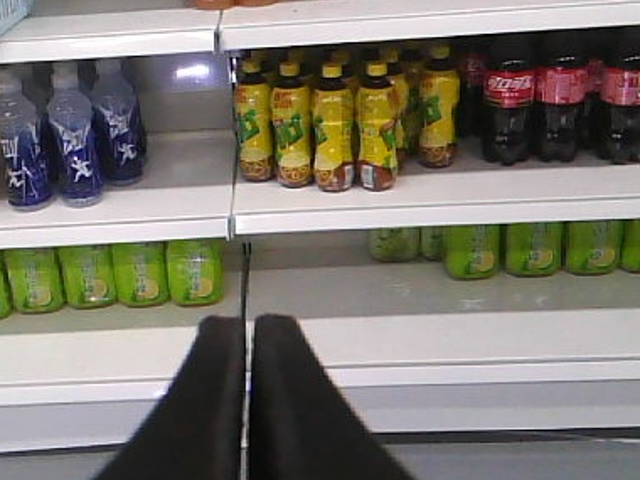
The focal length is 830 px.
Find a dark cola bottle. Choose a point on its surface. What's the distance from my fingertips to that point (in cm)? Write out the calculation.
Where the fingertips would meet: pixel (247, 378), depth ≈ 12.0 cm
Dark cola bottle: pixel (511, 68), depth ≈ 131.0 cm
Ahead = object depth - fingertip depth = 131.0 - 12.0 = 119.0 cm
Right of the fingertips ≈ 41.6 cm
Down from the fingertips ≈ -19.1 cm
Straight-line distance = sqrt(ahead^2 + right^2 + down^2) = sqrt(119.0^2 + 41.6^2 + (-19.1)^2) = 127.5 cm
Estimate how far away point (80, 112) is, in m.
1.302
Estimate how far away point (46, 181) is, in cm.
135.7
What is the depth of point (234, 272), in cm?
160.7
